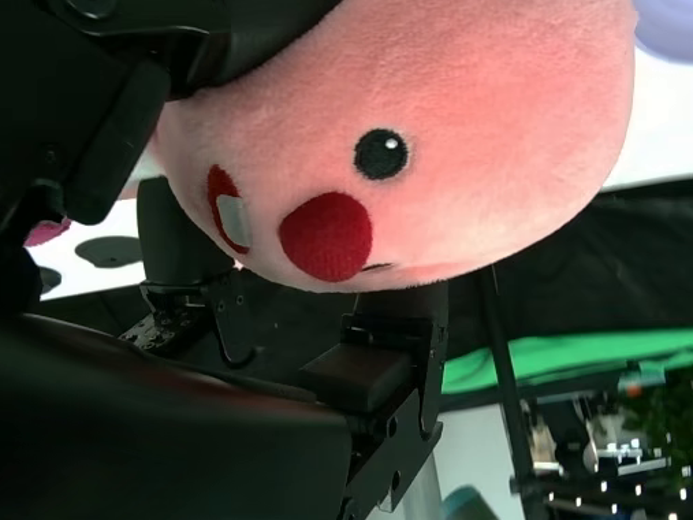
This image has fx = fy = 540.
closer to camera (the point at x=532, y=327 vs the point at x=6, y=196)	The point at x=6, y=196.
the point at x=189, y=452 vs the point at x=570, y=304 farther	The point at x=570, y=304.
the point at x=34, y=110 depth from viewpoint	6.3 cm.
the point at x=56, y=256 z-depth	41.1 cm.
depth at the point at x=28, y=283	6.5 cm.
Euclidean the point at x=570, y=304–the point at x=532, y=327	6.5 cm.
